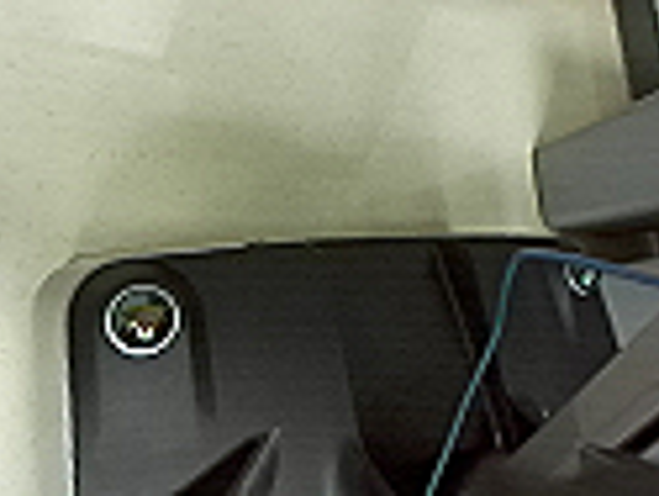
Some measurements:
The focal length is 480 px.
### Compute the depth of the spot at pixel (292, 319) in camera coordinates.
1: 0.864 meters 2: 0.435 meters 3: 1.717 meters 4: 3.414 meters
2

### Compute the depth of the spot at pixel (65, 197) in camera coordinates.
1: 0.630 meters 2: 0.343 meters 3: 0.102 meters 4: 0.187 meters
1

### Compute the depth of the spot at pixel (614, 187) in camera coordinates.
1: 0.491 meters 2: 0.921 meters
2

### Compute the depth of the spot at pixel (102, 377) in camera coordinates.
1: 0.185 meters 2: 0.361 meters
2

### Compute the depth of the spot at pixel (382, 29) in camera coordinates.
1: 2.759 meters 2: 0.554 meters 3: 0.946 meters 4: 1.616 meters
3

### Compute the depth of the spot at pixel (429, 250) in camera coordinates.
1: 1.286 meters 2: 0.588 meters
2

